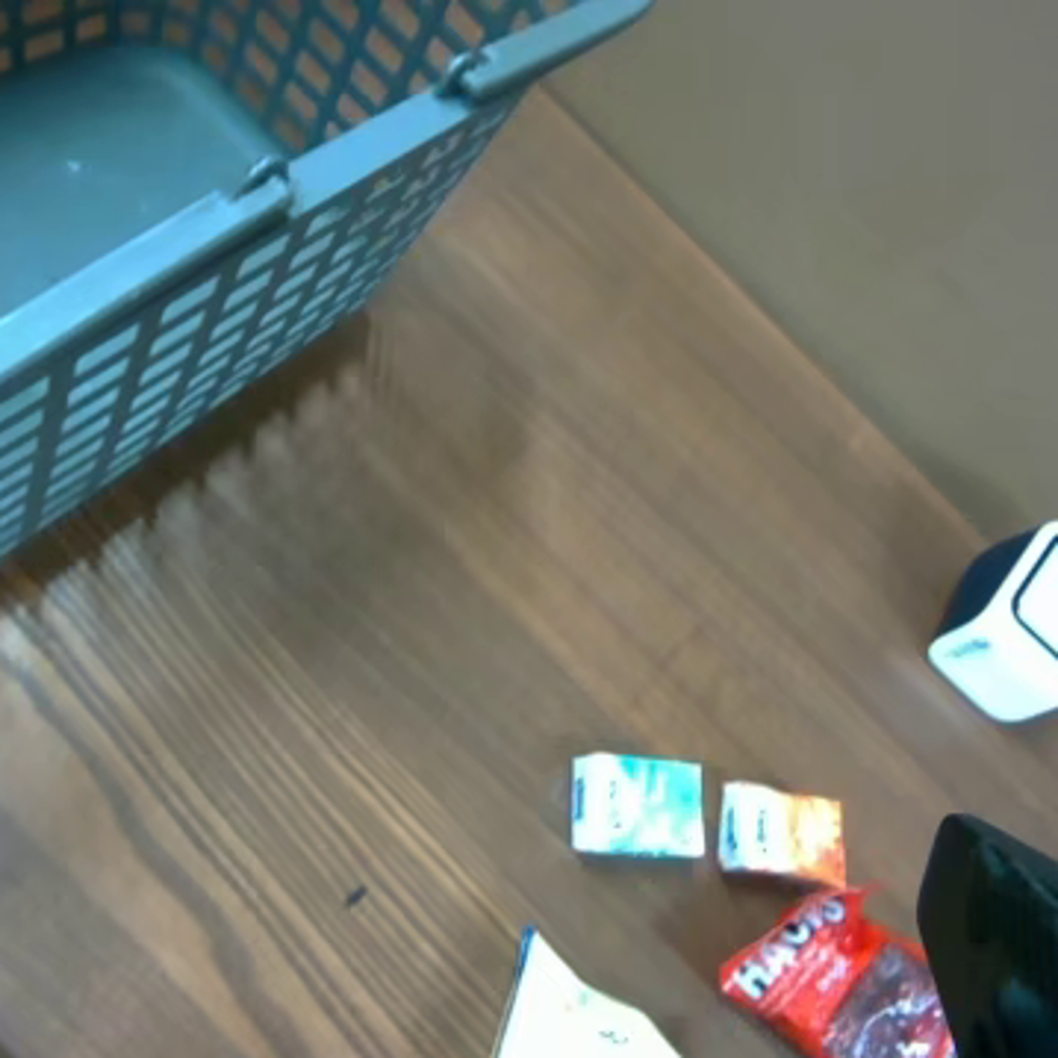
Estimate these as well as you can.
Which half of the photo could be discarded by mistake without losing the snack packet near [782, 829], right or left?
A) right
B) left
B)
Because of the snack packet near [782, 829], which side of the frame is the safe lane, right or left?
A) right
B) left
B)
